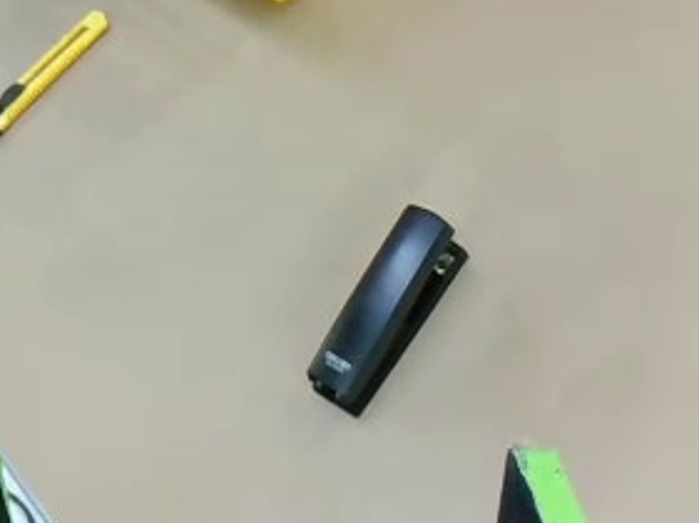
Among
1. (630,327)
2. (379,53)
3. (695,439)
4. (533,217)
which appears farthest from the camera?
(379,53)

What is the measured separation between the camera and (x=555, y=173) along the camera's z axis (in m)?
0.56

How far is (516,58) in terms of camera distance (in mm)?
602

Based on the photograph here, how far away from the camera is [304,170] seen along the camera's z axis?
23.42 inches

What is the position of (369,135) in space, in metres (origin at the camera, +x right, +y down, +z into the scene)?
(0.014, -0.083, 0.598)

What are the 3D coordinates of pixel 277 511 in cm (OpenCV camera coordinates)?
(-3.8, 14.1, 49.6)

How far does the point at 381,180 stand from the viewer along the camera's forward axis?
0.58 meters

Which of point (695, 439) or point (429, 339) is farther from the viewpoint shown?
point (429, 339)

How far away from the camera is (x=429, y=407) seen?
508 mm

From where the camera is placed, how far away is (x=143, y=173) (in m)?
0.62

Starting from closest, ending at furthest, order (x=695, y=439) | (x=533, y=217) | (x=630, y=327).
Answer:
(x=695, y=439) < (x=630, y=327) < (x=533, y=217)

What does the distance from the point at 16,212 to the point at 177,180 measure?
128 millimetres

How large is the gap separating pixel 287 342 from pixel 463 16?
0.881 feet

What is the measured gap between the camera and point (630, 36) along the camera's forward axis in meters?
0.59

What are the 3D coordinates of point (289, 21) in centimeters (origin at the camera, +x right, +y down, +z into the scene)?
(-4.3, -17.9, 65.7)

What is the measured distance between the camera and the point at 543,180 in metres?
0.56

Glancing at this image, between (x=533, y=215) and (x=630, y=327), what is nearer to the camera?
(x=630, y=327)

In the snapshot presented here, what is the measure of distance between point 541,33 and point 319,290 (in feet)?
0.79

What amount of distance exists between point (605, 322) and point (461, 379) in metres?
0.09

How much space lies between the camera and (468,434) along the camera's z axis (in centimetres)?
49.6

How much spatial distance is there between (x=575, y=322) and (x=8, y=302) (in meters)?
0.37

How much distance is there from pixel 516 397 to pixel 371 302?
99mm

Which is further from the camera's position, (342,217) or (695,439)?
(342,217)
